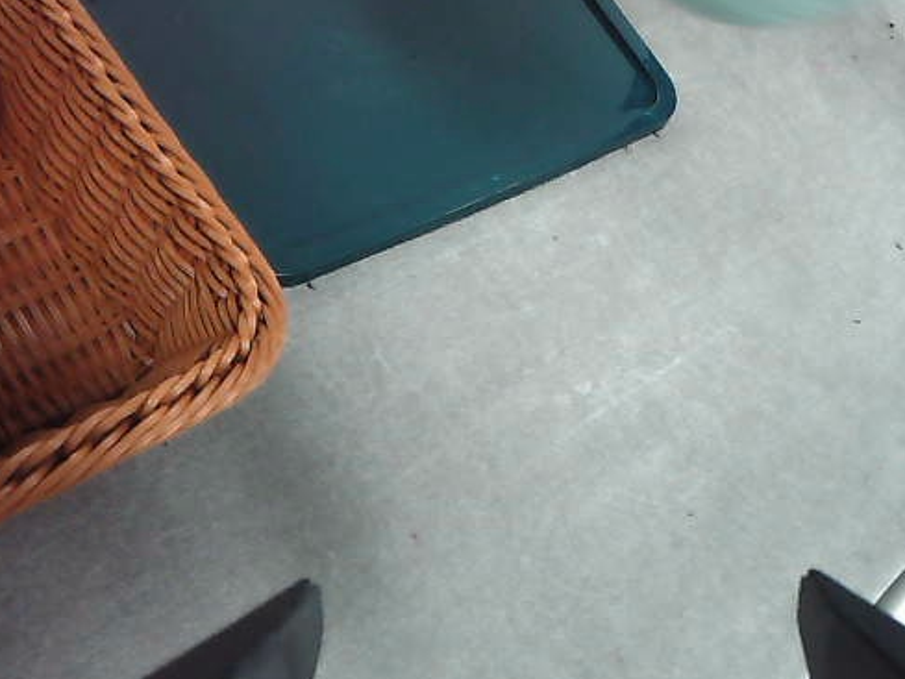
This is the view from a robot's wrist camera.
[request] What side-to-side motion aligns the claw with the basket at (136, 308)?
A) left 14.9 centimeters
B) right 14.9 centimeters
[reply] A)
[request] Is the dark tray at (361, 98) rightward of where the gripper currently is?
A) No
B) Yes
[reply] A)
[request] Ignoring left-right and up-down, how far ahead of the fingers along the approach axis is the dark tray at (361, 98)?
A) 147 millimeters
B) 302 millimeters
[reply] B)
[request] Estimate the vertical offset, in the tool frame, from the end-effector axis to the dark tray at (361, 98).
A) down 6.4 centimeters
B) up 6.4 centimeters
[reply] B)
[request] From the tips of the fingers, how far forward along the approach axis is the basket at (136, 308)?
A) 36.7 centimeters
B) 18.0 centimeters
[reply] B)
